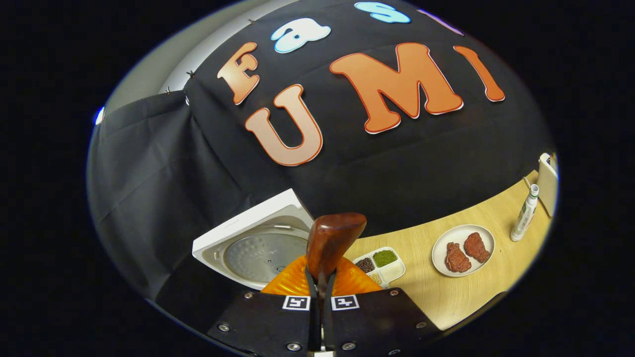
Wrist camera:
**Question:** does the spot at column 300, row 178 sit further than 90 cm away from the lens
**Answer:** No.

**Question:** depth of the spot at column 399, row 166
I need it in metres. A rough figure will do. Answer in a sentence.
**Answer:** The spot at column 399, row 166 is at a depth of 0.49 m.

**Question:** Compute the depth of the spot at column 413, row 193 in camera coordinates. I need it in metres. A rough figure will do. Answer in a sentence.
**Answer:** Looking through the camera, the spot at column 413, row 193 is about 0.51 m away.

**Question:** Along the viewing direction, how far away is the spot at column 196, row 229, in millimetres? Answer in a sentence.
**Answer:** Measured from the camera, the spot at column 196, row 229 is 495 mm away.

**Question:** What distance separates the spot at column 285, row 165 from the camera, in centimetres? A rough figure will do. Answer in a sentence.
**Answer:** From where the picture was taken, the spot at column 285, row 165 is about 64 cm away.

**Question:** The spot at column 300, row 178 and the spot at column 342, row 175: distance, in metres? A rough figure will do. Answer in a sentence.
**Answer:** From the spot at column 300, row 178 to the spot at column 342, row 175 it is 0.18 m.

